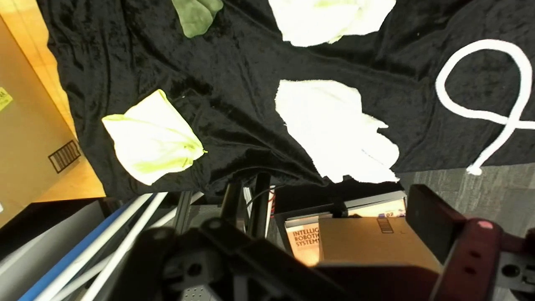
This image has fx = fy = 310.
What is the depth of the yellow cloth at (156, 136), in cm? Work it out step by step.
Real size ≈ 15.2 cm
Edges: (117, 157), (186, 122)
Size in pixels = √((186 − 117)² + (157 − 122)²) = 77 px
Depth = focal length × real size ÷ size in pixels = 310 × 15.2 ÷ 77 = 61.2 cm
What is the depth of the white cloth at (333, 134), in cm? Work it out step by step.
Real size ≈ 12.5 cm
Edges: (308, 153), (362, 113)
Size in pixels = √((362 − 308)² + (153 − 113)²) = 67 px
Depth = focal length × real size ÷ size in pixels = 310 × 12.5 ÷ 67 = 57.8 cm
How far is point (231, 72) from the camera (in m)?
0.559
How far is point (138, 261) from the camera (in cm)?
9.4
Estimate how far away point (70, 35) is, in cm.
54.5
